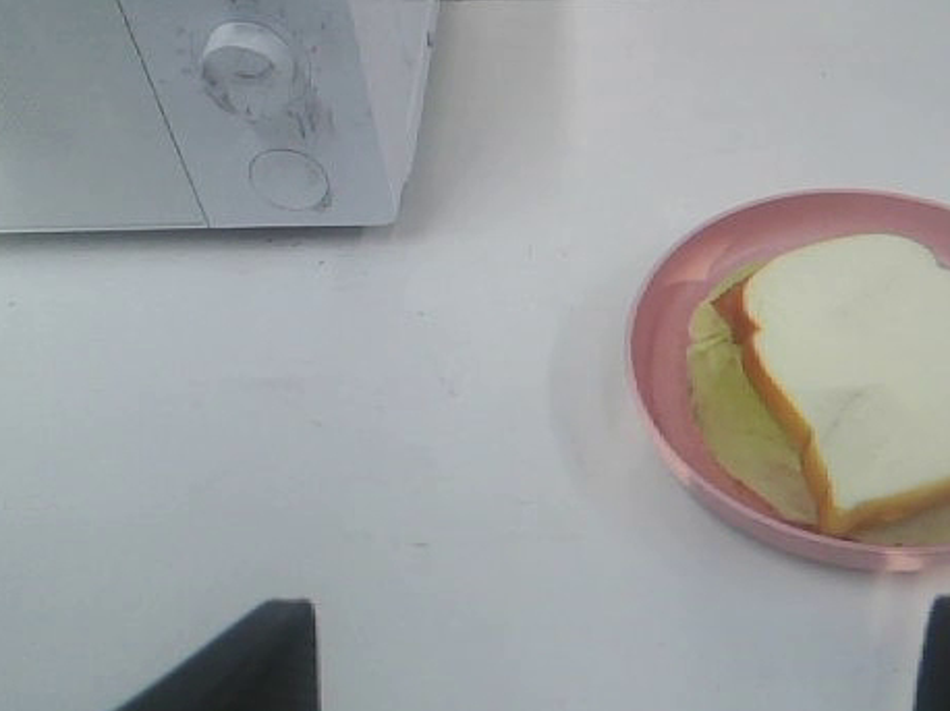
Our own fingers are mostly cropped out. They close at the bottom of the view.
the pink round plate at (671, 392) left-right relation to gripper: right
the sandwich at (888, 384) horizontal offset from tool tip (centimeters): 11.0 right
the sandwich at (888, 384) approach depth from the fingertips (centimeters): 27.5
